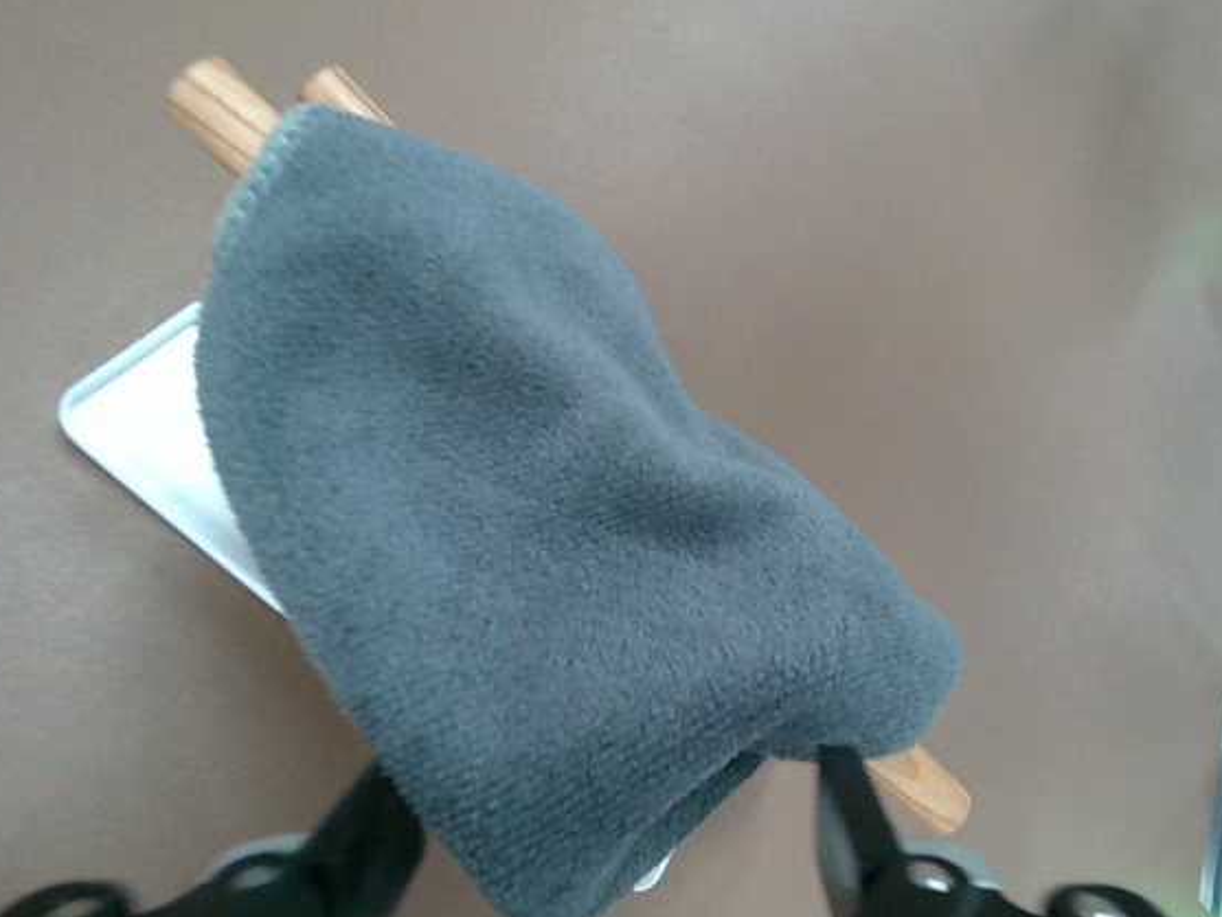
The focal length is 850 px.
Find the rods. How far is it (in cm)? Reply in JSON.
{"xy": [233, 104], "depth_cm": 15.9}
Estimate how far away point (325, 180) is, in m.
0.14
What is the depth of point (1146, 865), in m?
0.46
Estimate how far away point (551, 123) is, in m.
0.38
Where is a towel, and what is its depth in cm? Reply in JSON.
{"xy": [540, 556], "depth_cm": 13.7}
